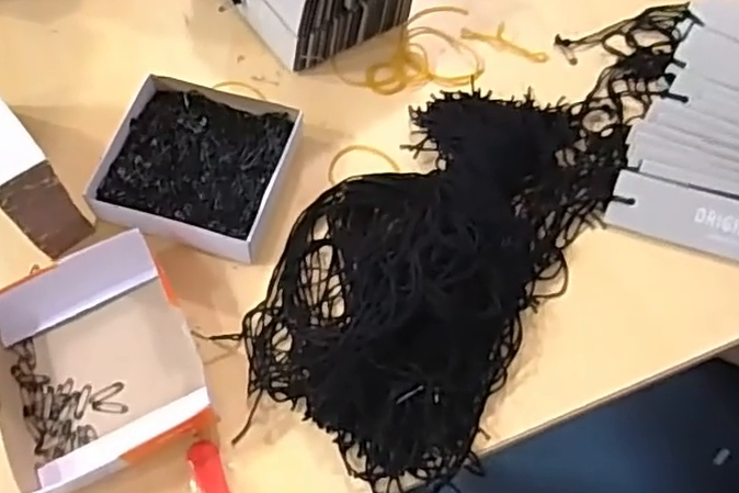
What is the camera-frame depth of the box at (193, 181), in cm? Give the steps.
Edges: (112, 138), (280, 191)
Physical size across the line of sight: about 10.8 cm
Size in pixels = sqrt((280 - 112)^2 + (191 - 138)^2) = 176 px
Focal length: about 700 px
Distance from the camera = focal length * physical size / size in pixels = 700 * 10.8 / 176 = 43.0 cm
